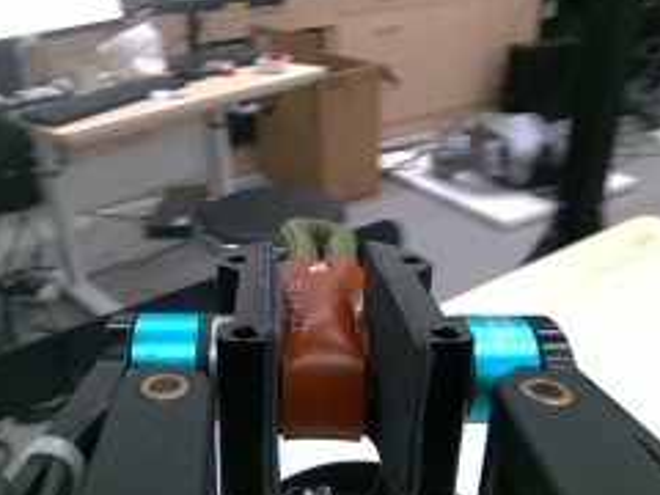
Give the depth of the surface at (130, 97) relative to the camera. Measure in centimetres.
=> 141.0 centimetres
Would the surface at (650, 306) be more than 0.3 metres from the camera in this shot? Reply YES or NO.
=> YES
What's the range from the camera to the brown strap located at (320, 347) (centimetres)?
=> 9.4 centimetres
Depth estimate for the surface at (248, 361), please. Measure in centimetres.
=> 7.8 centimetres
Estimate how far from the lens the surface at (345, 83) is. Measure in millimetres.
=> 2254 millimetres
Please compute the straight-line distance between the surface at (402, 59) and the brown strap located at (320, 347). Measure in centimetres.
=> 314.4 centimetres
